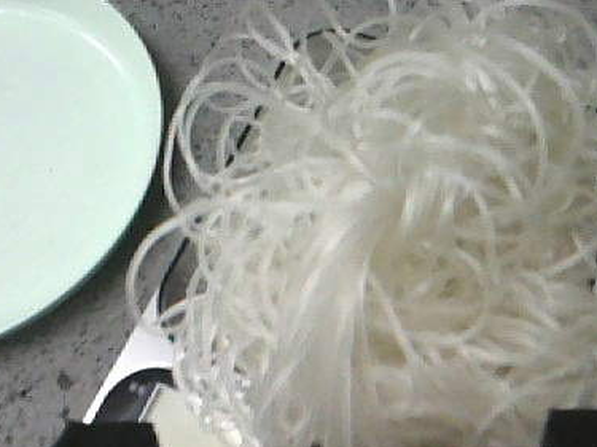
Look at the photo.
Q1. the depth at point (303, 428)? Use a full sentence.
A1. The depth of point (303, 428) is 0.208 m.

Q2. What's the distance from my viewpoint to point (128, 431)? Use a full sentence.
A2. Relative to the camera, point (128, 431) sits at a depth of 0.103 m.

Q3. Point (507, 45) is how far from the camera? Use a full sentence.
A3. Along the camera's viewing axis, point (507, 45) is 0.210 m out.

